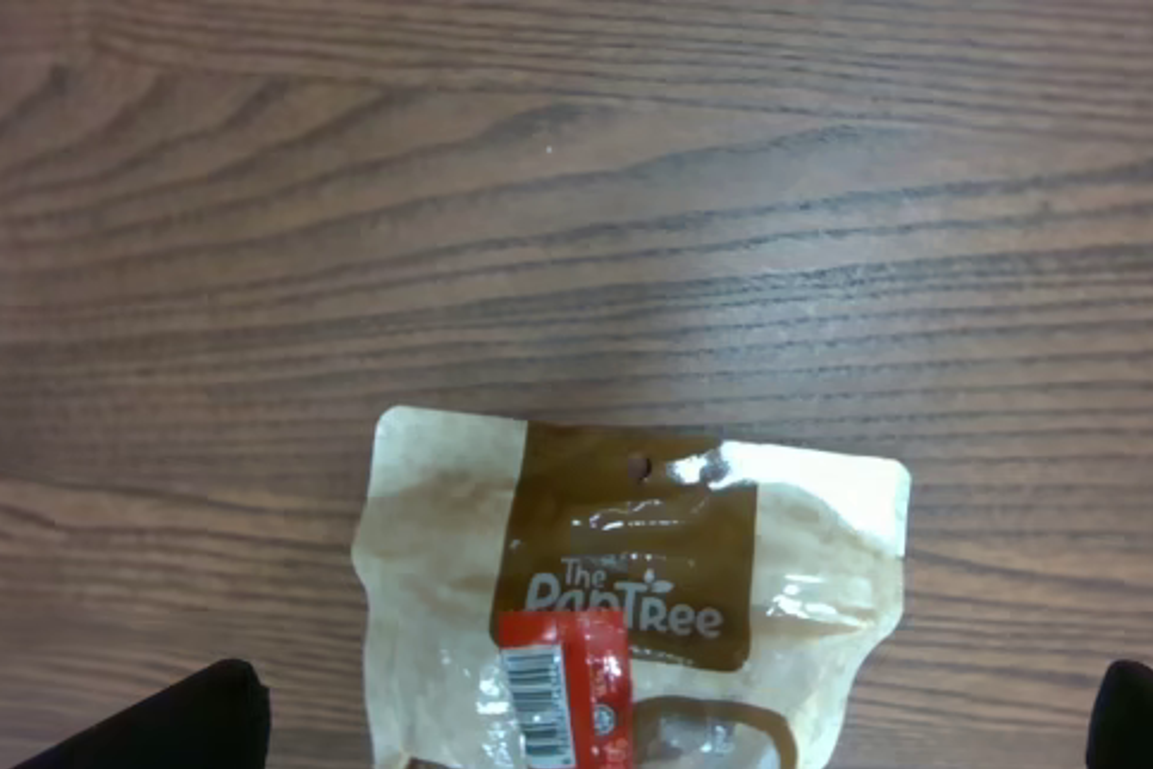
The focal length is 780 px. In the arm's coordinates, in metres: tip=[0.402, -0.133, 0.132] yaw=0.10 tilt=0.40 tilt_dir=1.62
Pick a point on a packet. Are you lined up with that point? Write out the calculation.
Packet: pixel (722, 538)
Spot straight below the gripper: (655, 524)
Error right in the picture ≈ 0.019 m
Error up in the picture ≈ -0.004 m
Picture right, in the arm's axes = (cos(yaw), sin(yaw)) = (cos(0.10), sin(0.10)) = (0.995, 0.100)
Picture up, in the arm's axes = (-sin(yaw), cos(yaw)) = (-0.100, 0.995)
Move = error right × picture right + error up × picture up = 0.019 × (0.995, 0.100) + (-0.004) × (-0.100, 0.995) = (0.019, -0.002) m
Target = tip + move = (0.402, -0.133) + (0.019, -0.002) = (0.421, -0.135) m
Distance to move = √(0.019² + (-0.002)²) = 0.019 m
Lined up (within 0.02 m)? 0.019 < 0.02, so yes
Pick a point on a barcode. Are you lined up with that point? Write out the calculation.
Barcode: pixel (535, 669)
Spot straight below the gripper: (655, 524)
Error right in the picture ≈ -0.031 m
Error up in the picture ≈ -0.035 m
Picture right, in the arm's axes = (cos(yaw), sin(yaw)) = (cos(0.10), sin(0.10)) = (0.995, 0.100)
Picture up, in the arm's axes = (-sin(yaw), cos(yaw)) = (-0.100, 0.995)
Move = error right × picture right + error up × picture up = -0.031 × (0.995, 0.100) + (-0.035) × (-0.100, 0.995) = (-0.027, -0.038) m
Target = tip + move = (0.402, -0.133) + (-0.027, -0.038) = (0.375, -0.171) m
Distance to move = √((-0.027)² + (-0.038)²) = 0.047 m
Lined up (within 0.02 m)? 0.047 ≥ 0.02, so no
